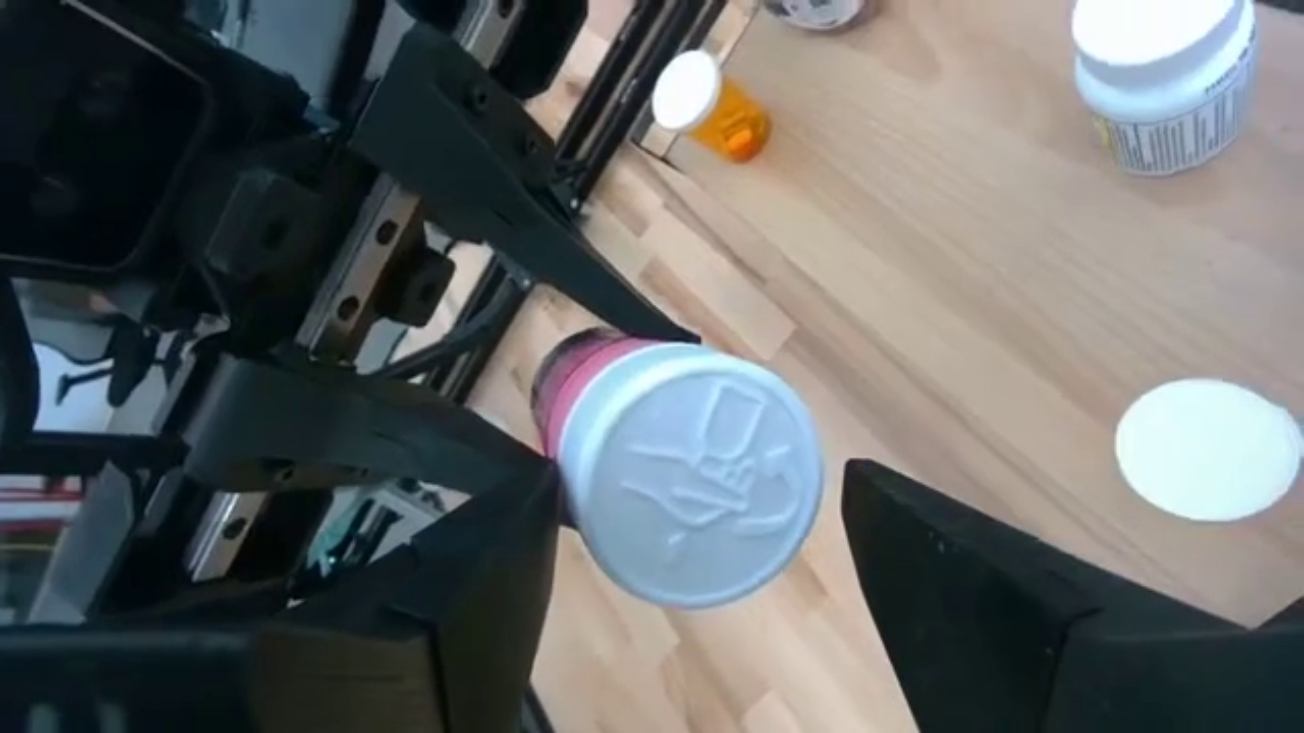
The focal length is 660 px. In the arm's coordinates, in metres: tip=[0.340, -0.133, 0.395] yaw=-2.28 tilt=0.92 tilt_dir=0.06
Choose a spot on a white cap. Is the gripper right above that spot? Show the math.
White cap: pixel (1207, 440)
Where the gripper would land: (708, 483)
Gap right in the picture ≈ 0.059 m
Gap up in the picture ≈ 0.020 m
Picture right, in the arm's axes = (cos(yaw), sin(yaw)) = (cos(-2.28), sin(-2.28)) = (-0.651, -0.759)
Picture up, in the arm's axes = (-sin(yaw), cos(yaw)) = (0.759, -0.651)
Move = gap right × picture right + gap up × picture up = 0.059 × (-0.651, -0.759) + 0.020 × (0.759, -0.651) = (-0.023, -0.058) m
New position = tip + move = (0.340, -0.133) + (-0.023, -0.058) = (0.317, -0.191) m
Distance to move = √((-0.023)² + (-0.058)²) = 0.062 m
Lined up (within 0.02 m)? 0.062 ≥ 0.02, so no
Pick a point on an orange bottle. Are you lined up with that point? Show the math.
Orange bottle: pixel (703, 108)
Where the gripper would land: (708, 483)
Gap right in the picture ≈ -0.125 m
Gap up in the picture ≈ 0.222 m
Picture right, in the arm's axes = (cos(yaw), sin(yaw)) = (cos(-2.28), sin(-2.28)) = (-0.651, -0.759)
Picture up, in the arm's axes = (-sin(yaw), cos(yaw)) = (0.759, -0.651)
Move = gap right × picture right + gap up × picture up = -0.125 × (-0.651, -0.759) + 0.222 × (0.759, -0.651) = (0.250, -0.050) m
New position = tip + move = (0.340, -0.133) + (0.250, -0.050) = (0.590, -0.183) m
Distance to move = √(0.250² + (-0.050)²) = 0.255 m
Lined up (within 0.02 m)? 0.255 ≥ 0.02, so no
